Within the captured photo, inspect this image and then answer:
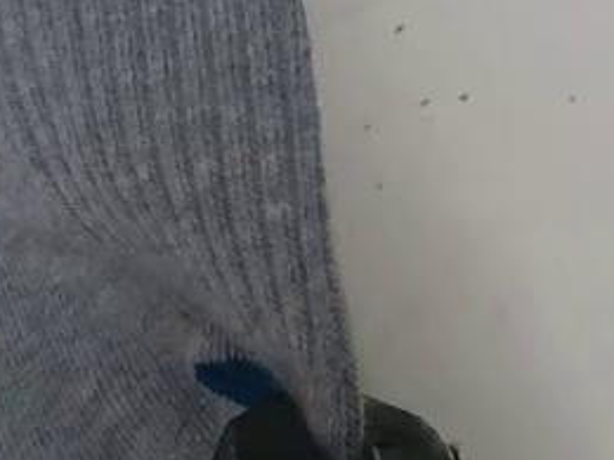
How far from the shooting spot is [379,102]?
121mm

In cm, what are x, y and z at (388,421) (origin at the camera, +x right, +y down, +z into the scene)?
(0.7, 1.6, 7.7)

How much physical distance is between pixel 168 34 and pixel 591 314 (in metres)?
0.06

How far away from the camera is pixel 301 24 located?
0.10 metres

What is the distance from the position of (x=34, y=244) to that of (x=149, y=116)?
0.02m

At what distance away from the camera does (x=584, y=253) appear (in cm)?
11.8

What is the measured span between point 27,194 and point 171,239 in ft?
0.06

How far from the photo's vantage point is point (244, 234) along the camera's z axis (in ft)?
0.30

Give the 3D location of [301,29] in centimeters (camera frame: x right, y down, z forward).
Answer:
(-0.1, -2.1, 10.2)

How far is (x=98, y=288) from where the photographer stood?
9.7 cm

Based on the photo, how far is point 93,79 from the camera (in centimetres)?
9.7

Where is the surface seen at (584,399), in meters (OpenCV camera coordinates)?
(0.033, 0.021, 0.113)

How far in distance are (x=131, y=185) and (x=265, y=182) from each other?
0.54 inches

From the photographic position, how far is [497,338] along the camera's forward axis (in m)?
0.12

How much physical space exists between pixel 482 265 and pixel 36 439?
5.8cm

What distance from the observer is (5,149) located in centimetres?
10.0

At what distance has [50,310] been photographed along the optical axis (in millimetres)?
100

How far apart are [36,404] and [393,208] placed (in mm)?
49
